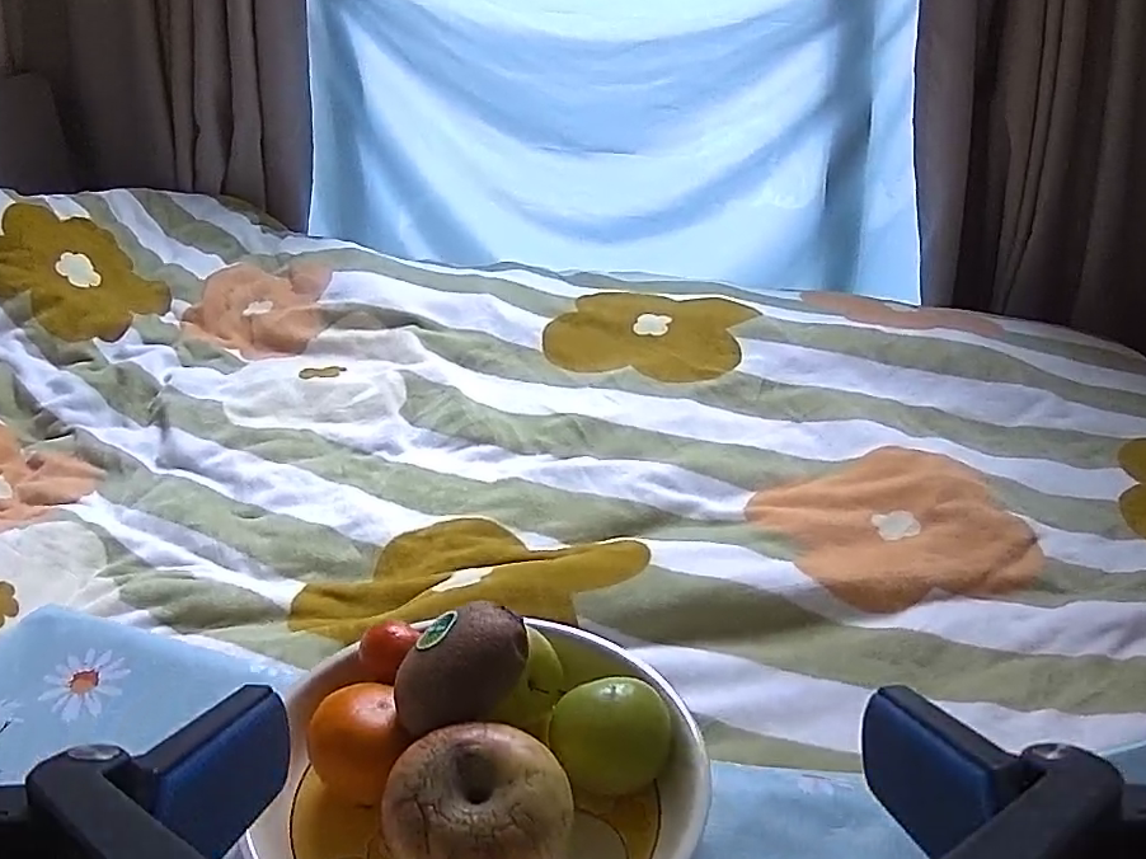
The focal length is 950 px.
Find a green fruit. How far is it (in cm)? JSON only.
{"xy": [610, 732], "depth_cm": 38.0}
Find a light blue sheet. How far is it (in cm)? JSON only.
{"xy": [667, 95], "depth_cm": 150.6}
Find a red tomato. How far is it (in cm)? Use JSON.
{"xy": [384, 634], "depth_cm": 41.9}
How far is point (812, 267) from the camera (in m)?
1.588
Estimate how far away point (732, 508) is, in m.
0.908
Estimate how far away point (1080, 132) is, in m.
1.211
